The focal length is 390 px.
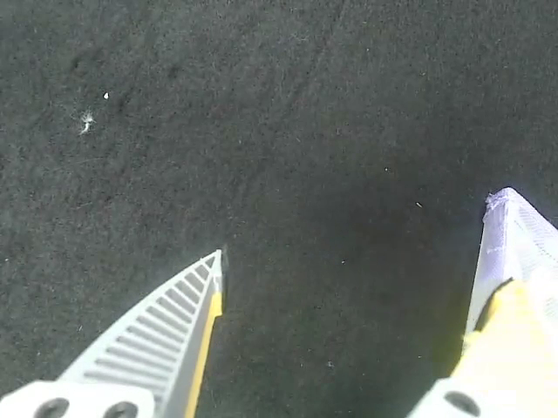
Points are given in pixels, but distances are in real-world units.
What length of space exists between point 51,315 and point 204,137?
14.0 centimetres

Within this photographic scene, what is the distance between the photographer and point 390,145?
282 millimetres

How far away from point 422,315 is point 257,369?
120 mm

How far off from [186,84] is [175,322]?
0.19 m

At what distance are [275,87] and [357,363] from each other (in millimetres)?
196

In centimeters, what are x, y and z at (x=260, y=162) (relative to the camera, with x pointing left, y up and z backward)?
(1.3, 3.2, -26.3)

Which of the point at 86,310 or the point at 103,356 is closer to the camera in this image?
the point at 103,356

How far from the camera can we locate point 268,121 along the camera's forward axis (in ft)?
0.87

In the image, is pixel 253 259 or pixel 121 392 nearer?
pixel 121 392

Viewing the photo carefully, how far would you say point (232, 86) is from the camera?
261 mm

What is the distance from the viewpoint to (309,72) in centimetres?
27.2

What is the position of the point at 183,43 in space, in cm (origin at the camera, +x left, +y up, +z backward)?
(6.2, 10.8, -25.6)

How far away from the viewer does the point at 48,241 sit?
0.23 m

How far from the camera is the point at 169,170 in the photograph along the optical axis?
0.25 meters

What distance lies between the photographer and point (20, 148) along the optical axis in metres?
0.23

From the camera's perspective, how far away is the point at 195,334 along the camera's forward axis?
0.10 meters

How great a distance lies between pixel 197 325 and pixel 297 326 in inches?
6.68

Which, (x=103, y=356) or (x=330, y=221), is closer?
(x=103, y=356)

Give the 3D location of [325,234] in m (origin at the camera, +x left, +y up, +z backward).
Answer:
(-0.032, -0.017, -0.271)

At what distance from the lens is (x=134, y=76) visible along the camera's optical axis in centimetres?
25.0

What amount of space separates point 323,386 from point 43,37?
0.28m
